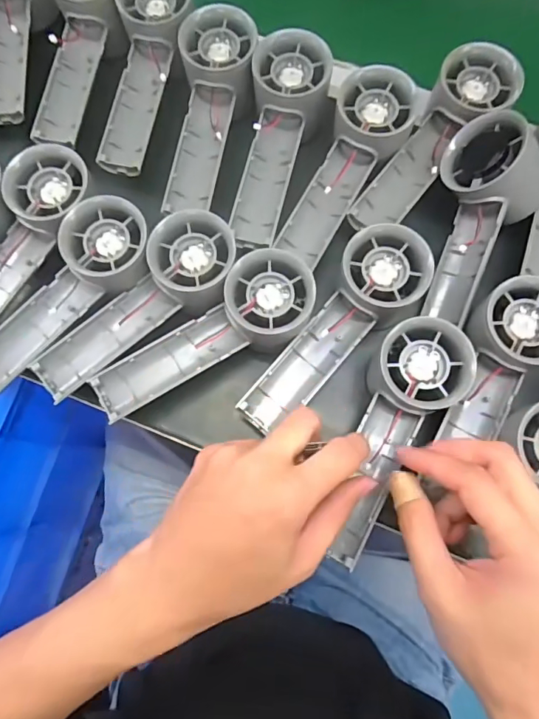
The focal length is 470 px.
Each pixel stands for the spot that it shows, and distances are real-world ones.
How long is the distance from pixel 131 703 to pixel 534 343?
1.269 feet

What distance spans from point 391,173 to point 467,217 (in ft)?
0.211

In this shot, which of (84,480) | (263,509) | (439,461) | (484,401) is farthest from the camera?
(84,480)

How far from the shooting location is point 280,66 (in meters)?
0.342

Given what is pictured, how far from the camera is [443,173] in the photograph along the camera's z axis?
13.03 inches

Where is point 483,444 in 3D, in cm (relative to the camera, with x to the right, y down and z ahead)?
(11.5, 4.6, 25.0)

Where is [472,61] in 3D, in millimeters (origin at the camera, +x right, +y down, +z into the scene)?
(146, -215, 335)

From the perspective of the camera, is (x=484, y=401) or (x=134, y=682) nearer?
(x=484, y=401)

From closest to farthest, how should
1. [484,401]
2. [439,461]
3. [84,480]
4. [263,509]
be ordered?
1. [263,509]
2. [439,461]
3. [484,401]
4. [84,480]

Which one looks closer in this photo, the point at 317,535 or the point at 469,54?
the point at 317,535

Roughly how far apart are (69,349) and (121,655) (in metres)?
0.187

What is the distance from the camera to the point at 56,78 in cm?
36.4

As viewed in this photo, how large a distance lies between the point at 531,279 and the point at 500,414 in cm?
8.7

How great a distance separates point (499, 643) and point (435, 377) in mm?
142

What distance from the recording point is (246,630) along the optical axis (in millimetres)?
404

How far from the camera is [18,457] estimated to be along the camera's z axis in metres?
0.516

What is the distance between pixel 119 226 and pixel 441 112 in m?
0.244

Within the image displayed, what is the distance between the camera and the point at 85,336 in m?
0.320

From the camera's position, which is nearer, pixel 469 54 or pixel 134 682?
pixel 469 54

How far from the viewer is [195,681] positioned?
36.5 cm

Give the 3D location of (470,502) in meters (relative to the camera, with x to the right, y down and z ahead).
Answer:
(0.098, 0.070, 0.227)

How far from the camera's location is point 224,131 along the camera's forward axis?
350 millimetres

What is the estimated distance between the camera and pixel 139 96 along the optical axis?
0.365 metres
